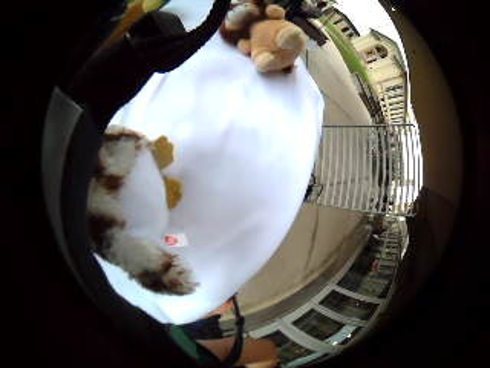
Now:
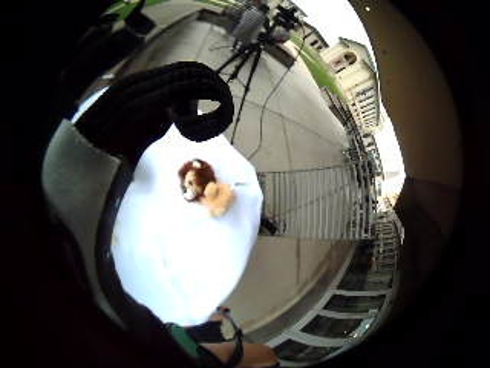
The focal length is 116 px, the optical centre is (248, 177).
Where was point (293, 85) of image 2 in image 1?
[325, 62]
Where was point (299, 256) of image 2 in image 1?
[313, 240]
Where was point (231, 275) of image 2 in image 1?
[279, 213]
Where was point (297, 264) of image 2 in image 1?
[310, 248]
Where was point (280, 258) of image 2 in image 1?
[296, 237]
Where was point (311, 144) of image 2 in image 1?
[341, 124]
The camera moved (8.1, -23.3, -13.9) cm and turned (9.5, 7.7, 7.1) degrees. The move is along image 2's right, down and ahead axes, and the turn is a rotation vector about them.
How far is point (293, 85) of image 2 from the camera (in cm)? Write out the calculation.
Same point in image 1: (325, 62)
Lens distortion: too large to triangulate
Depth ≈ 271.2 cm
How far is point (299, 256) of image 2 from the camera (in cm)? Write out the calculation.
Same point in image 1: (313, 240)
Lens distortion: too large to triangulate
Depth ≈ 153.4 cm
